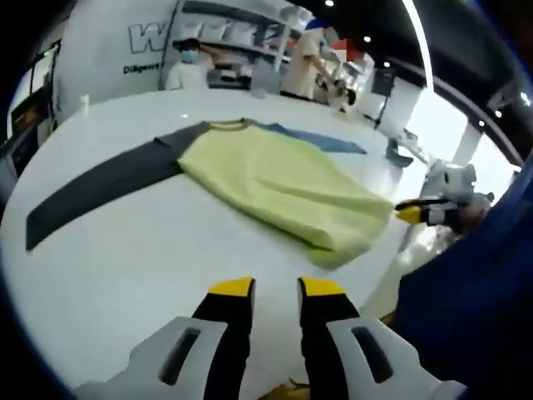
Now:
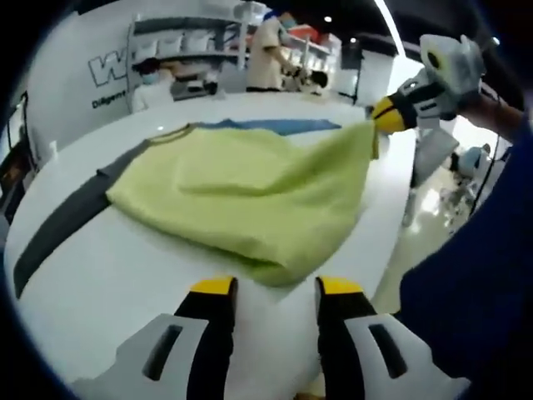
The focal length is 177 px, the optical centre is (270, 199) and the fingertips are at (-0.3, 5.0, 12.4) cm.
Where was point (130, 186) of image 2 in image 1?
[201, 161]
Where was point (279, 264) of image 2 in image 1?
[331, 250]
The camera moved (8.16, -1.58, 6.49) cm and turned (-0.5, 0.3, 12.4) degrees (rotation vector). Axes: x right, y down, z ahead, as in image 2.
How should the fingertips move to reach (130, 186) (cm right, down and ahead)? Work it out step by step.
Match in image 1: (201, 161)
Lens distortion: too large to triangulate
Depth ≈ 18.7 cm
Right of the camera ≈ -19.4 cm
Down from the camera ≈ -1.8 cm
From the fingertips = (right, down, depth) − fingertips = (-19.4, -1.8, 18.7) − (-0.3, 5.0, 12.4) = (-19.1, -6.8, 6.3) cm
Between the fingers? no
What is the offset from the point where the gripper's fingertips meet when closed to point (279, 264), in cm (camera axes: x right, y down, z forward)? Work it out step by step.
Match in image 1: (331, 250)
Lens distortion: too large to triangulate
Depth ≈ 13.0 cm
Right of the camera ≈ 0.7 cm
Down from the camera ≈ 5.0 cm
From the fingertips = (right, down, depth) − fingertips = (0.7, 5.0, 13.0) − (-0.3, 5.0, 12.4) = (1.0, 0.0, 0.6) cm
Between the fingers? maybe
